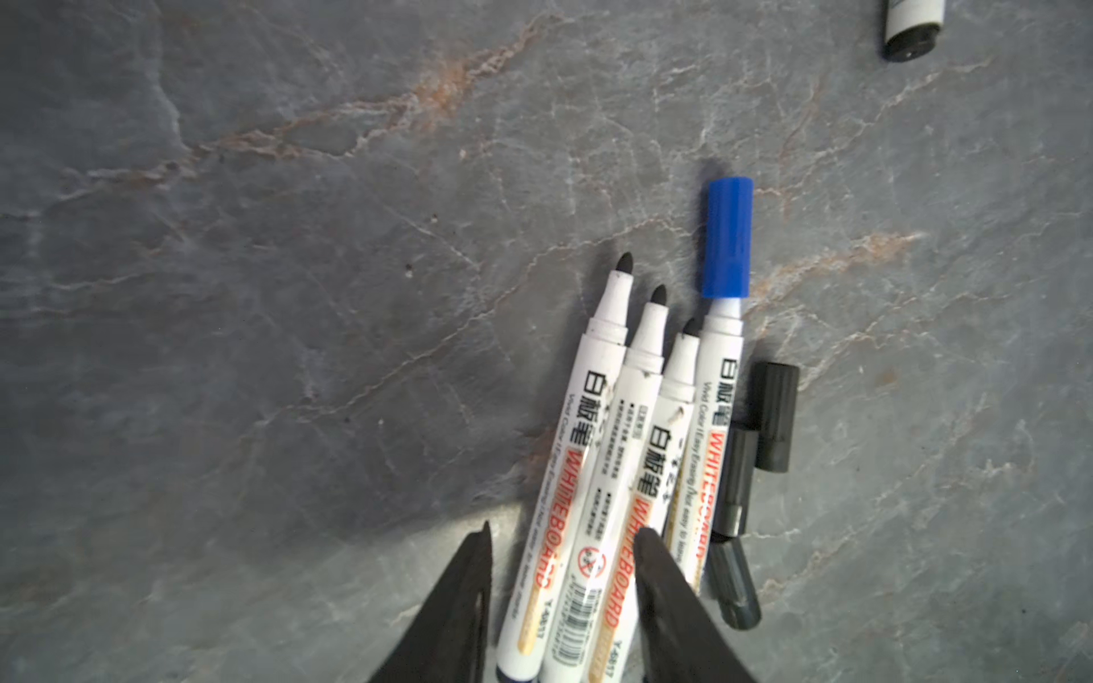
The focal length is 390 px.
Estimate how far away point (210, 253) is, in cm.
9.4
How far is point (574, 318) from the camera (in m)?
0.120
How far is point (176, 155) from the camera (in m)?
0.090
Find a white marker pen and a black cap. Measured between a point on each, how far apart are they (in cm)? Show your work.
White marker pen: at (525, 620), depth ≈ 11.5 cm
Black cap: at (780, 375), depth ≈ 13.1 cm
Offset across the image ≈ 10.9 cm
Depth offset = 13.1 − 11.5 = 1.6 cm
Distance = √(offset across the image² + depth offset²) = √(10.9² + 1.6²) = 11.0 cm
